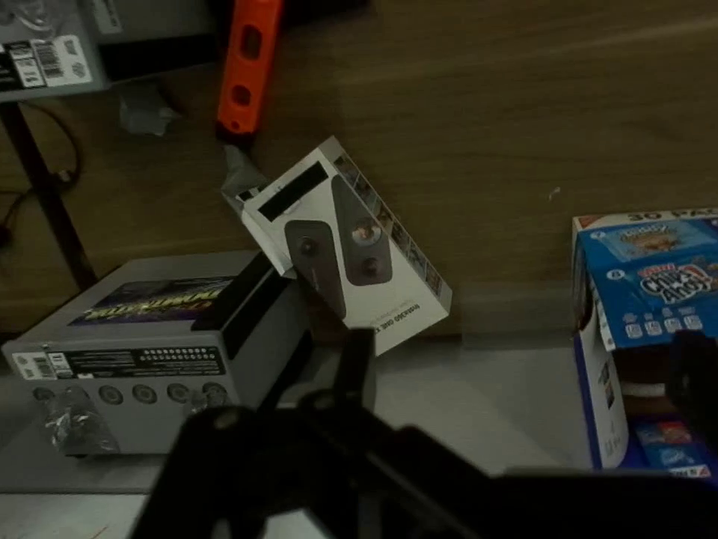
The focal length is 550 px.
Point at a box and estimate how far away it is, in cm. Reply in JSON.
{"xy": [330, 234], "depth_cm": 59.2}
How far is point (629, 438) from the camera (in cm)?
51.5
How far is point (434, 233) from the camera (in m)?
0.646
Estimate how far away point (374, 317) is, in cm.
62.9
